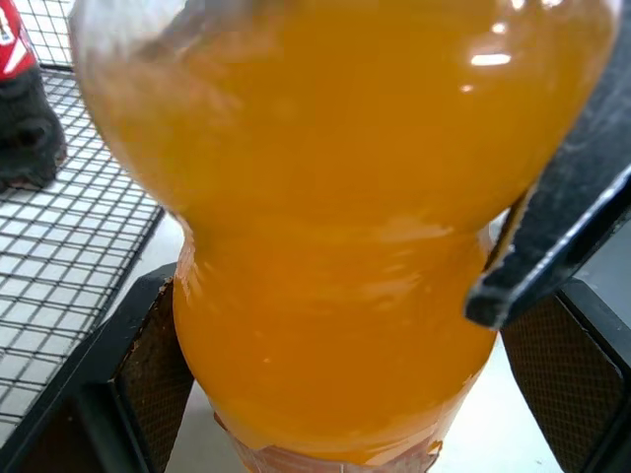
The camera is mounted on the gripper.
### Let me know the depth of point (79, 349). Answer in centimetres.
Approx. 6.1 centimetres

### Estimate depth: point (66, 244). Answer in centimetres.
Approx. 21.0 centimetres

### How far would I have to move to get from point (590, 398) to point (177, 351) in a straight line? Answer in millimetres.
Approx. 69 millimetres

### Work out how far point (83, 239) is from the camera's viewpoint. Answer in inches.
Approx. 8.4 inches

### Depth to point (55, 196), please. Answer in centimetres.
Approx. 23.6 centimetres

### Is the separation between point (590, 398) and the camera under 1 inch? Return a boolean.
False

